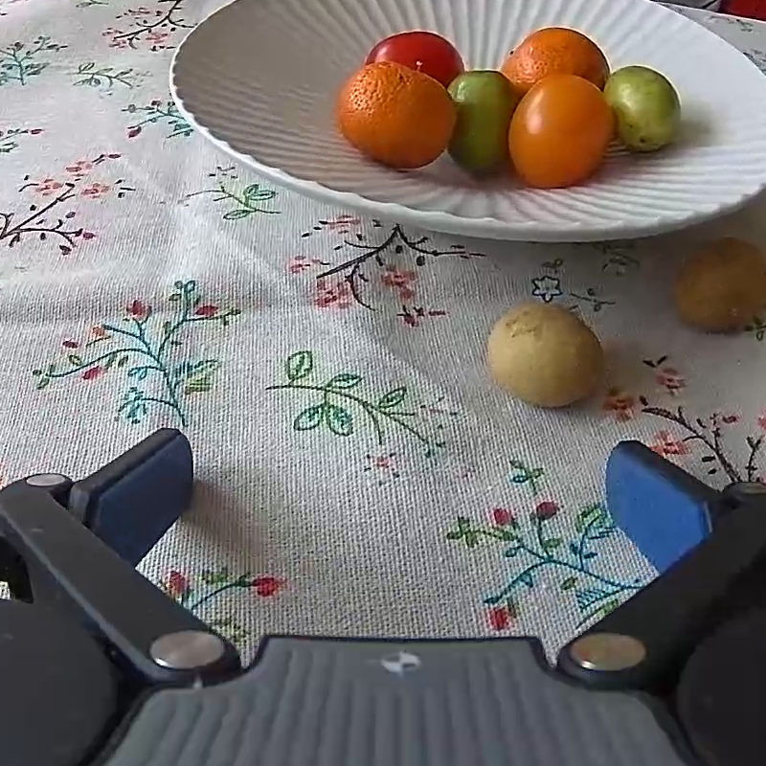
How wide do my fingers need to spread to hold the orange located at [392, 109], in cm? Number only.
3.6
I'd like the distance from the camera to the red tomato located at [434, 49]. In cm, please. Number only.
24.5
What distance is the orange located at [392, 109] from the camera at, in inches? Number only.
8.0
